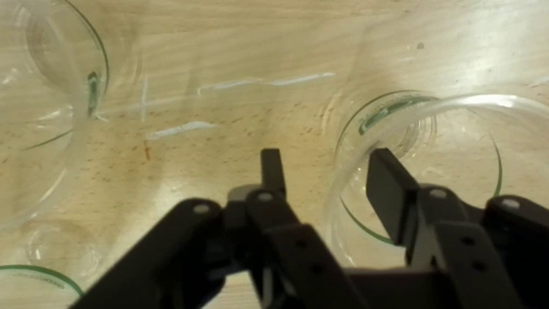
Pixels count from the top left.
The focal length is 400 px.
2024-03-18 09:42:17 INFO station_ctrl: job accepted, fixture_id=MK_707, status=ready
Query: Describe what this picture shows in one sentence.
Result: A black gripper is seen from above over a light wood-grain surface with several clear, round glass-like containers on it.
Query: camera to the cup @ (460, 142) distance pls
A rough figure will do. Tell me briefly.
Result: It's about 9 inches away.
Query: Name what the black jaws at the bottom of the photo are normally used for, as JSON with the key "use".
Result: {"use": "gripping and holding objects"}
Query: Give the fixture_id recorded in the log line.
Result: The fixture_id is MK_707.
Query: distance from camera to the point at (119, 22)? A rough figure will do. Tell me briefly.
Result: The camera is 9 inches from the point at (119, 22).
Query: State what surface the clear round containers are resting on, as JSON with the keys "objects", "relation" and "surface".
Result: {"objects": "clear round containers", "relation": "on", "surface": "light wood-grain surface"}
